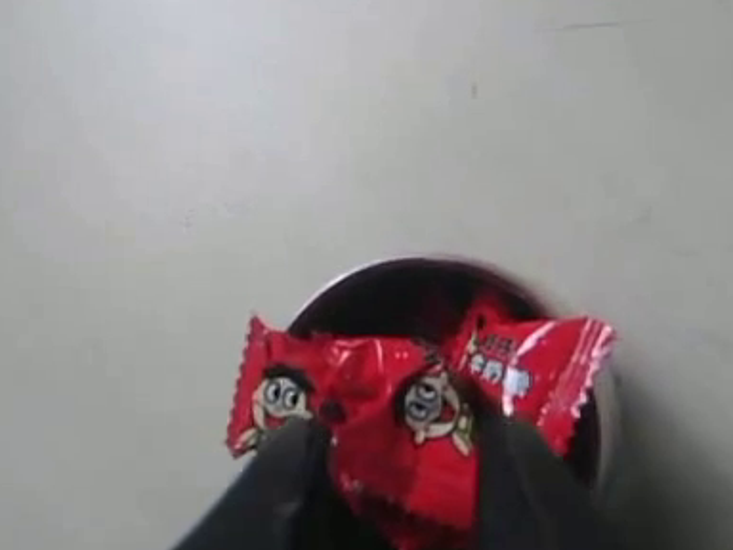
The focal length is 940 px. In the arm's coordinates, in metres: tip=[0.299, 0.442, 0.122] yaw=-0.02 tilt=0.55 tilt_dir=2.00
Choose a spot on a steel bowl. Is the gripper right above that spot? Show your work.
Steel bowl: at (369, 300)
Spot straight below the gripper: (465, 449)
Gap right in the image ≈ -0.024 m
Gap up in the image ≈ 0.027 m
Image right, in the arm's axes = (cos(yaw), sin(yaw)) = (cos(-0.02), sin(-0.02)) = (1.000, -0.020)
Image up, in the arm's axes = (-sin(yaw), cos(yaw)) = (0.020, 1.000)
Move = gap right * image right + gap up * image up = -0.024 * (1.000, -0.020) + 0.027 * (0.020, 1.000) = (-0.023, 0.027) m
Target = tip + move = (0.299, 0.442) + (-0.023, 0.027) = (0.276, 0.469) m
Length of the move = sqrt((-0.023)^2 + 0.027^2) = 0.035 m
Lined up (within 0.02 m)? 0.035 >= 0.02, so no
